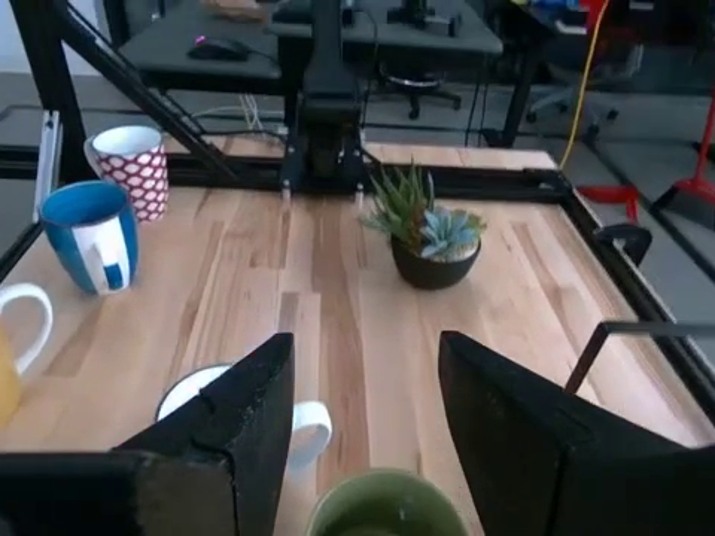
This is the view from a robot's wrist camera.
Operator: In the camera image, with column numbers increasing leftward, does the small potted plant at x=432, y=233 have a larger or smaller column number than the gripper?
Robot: smaller
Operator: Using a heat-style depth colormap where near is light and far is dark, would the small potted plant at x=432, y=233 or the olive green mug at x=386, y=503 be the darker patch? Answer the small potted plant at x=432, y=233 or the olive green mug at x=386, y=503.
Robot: the small potted plant
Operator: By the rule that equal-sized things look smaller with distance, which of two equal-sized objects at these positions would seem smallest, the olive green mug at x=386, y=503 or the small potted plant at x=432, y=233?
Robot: the small potted plant
